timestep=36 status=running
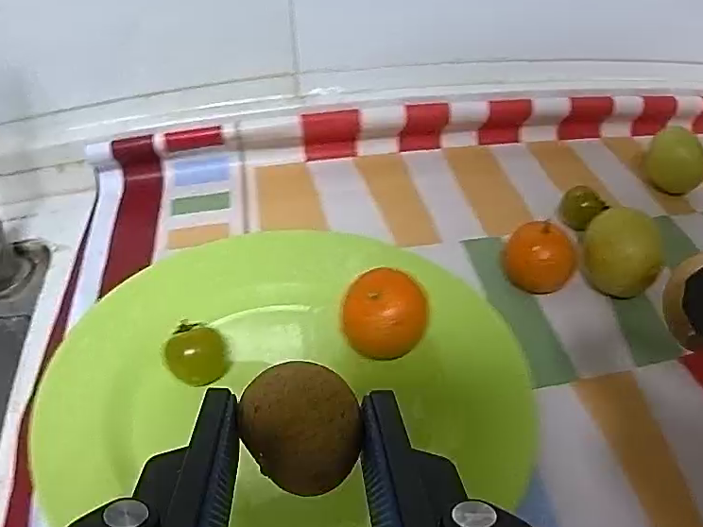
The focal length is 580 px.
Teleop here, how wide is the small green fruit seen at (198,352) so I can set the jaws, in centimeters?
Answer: 3.0 centimeters
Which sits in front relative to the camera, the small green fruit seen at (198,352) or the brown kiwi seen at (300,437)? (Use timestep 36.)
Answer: the brown kiwi
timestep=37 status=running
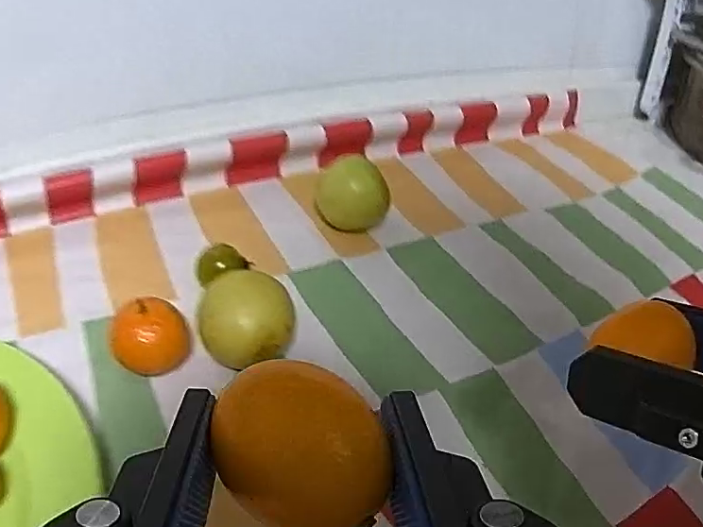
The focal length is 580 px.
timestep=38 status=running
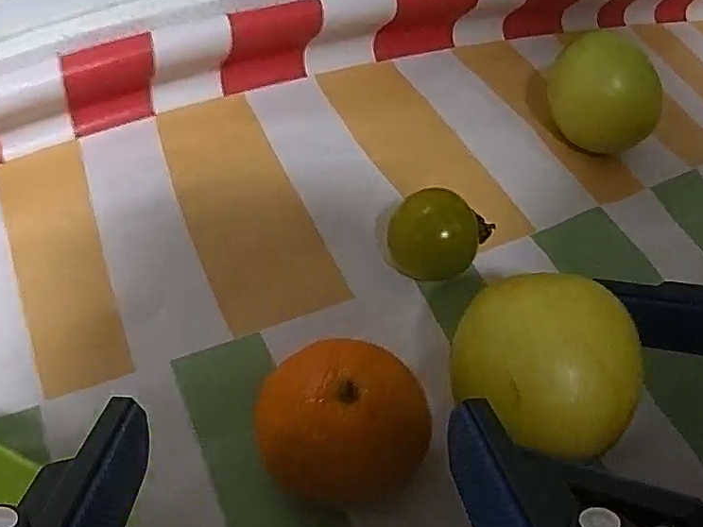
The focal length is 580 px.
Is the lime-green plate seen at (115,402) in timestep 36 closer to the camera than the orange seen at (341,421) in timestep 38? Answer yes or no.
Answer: no
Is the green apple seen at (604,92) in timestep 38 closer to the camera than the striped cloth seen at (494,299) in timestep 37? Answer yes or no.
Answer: yes
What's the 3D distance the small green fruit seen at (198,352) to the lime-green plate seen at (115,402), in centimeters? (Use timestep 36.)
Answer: 4.6 centimeters
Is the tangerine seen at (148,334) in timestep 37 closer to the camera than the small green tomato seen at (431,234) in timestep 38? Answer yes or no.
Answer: no
